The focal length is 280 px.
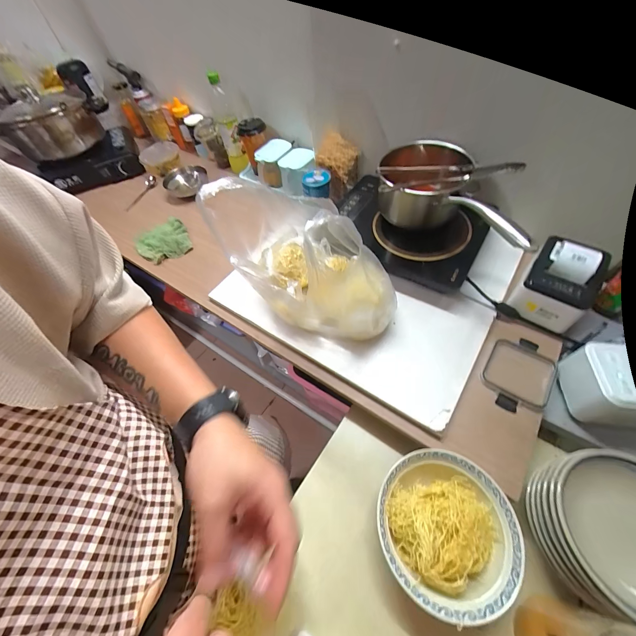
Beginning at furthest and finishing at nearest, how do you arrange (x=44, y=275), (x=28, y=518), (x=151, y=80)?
(x=151, y=80)
(x=44, y=275)
(x=28, y=518)

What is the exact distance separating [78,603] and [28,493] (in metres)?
0.084

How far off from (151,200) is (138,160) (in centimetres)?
24.0

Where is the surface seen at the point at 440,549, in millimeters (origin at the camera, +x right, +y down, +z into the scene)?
(160, 302, 369)

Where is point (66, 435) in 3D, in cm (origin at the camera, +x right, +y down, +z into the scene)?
(-18.1, 8.4, 20.3)

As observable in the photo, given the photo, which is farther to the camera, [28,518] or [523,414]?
[523,414]

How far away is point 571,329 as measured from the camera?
0.534 m

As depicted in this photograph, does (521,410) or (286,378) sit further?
(286,378)

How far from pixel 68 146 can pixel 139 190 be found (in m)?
0.235

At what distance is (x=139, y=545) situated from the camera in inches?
9.39

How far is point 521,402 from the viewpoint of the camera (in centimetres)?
47.9

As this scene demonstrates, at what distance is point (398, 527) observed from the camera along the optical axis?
1.262ft

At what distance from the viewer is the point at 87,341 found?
0.294 metres

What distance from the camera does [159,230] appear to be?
2.704ft

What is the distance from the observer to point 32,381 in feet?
0.645

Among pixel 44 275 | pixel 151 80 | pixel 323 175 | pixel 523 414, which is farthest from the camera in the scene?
pixel 151 80

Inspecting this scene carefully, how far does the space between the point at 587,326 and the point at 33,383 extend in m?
0.802

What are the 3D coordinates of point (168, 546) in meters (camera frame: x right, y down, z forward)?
(-0.130, 0.199, 0.247)

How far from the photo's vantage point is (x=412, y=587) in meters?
0.358

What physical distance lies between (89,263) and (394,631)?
57.9cm

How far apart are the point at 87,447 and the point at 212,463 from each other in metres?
0.093

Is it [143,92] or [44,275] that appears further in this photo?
[143,92]

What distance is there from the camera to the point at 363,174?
765mm
